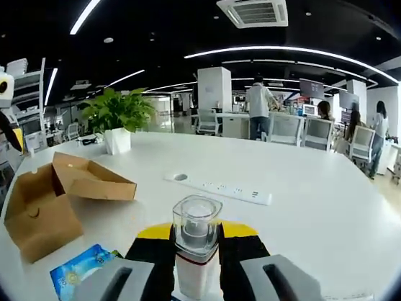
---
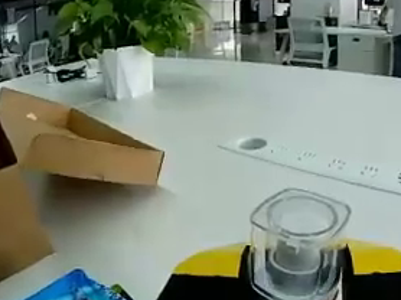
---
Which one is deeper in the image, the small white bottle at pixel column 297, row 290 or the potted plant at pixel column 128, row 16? the potted plant
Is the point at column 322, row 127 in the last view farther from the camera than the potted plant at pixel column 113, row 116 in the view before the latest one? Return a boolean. false
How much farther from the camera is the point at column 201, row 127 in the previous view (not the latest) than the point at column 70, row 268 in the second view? 317.6 centimetres
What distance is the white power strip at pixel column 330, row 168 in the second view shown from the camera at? roughly 34.3 centimetres
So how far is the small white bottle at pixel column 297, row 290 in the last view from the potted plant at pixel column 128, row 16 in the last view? roughly 69.9 centimetres
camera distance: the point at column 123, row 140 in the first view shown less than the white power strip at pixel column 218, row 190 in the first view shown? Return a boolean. false
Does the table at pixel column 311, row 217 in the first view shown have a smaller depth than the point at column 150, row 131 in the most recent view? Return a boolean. true
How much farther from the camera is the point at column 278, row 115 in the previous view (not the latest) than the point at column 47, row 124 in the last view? 123.0 centimetres
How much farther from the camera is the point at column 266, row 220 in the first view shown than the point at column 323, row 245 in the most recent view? 15.9 centimetres
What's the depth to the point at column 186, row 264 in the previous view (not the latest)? roughly 8.7 centimetres
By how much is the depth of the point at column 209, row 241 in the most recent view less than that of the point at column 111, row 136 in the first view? 36.7 centimetres
